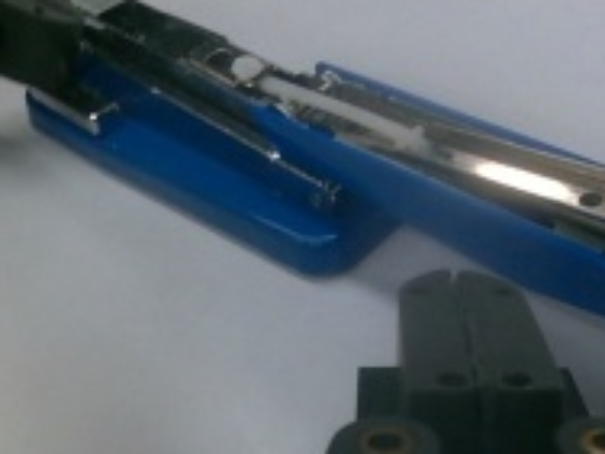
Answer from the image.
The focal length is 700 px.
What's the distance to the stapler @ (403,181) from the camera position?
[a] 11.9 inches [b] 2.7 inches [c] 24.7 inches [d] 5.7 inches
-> d
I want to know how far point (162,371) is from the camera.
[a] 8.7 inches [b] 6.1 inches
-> b
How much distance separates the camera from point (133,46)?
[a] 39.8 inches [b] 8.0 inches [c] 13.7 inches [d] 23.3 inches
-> b
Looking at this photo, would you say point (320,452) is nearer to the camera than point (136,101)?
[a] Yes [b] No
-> a
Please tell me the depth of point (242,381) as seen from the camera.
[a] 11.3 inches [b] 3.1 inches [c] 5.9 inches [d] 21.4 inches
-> c
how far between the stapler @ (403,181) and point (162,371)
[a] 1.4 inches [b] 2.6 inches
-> b
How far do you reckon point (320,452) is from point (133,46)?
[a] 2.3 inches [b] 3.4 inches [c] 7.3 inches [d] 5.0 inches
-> d
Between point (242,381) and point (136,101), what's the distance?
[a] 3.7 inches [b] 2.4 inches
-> a
